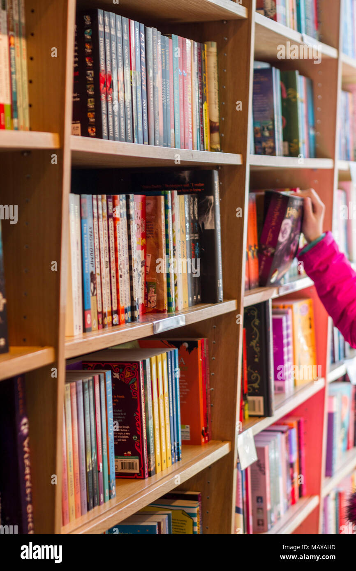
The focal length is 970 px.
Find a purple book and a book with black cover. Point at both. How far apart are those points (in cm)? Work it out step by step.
Purple book: pixel (279, 235), depth ≈ 195.2 cm
Book with black cover: pixel (259, 358), depth ≈ 198.5 cm
Difference across the image ≈ 25.2 cm
Depth difference = 198.5 - 195.2 = 3.3 cm
Distance = sqrt(difference across the image^2 + depth difference^2) = sqrt(25.2^2 + 3.3^2) = 25.4 cm
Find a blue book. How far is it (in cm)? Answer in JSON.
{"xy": [85, 265], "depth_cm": 139.5}
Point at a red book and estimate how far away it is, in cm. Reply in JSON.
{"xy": [75, 447], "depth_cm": 138.2}
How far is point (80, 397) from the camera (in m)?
1.399
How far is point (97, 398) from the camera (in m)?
1.438
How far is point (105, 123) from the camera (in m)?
1.429
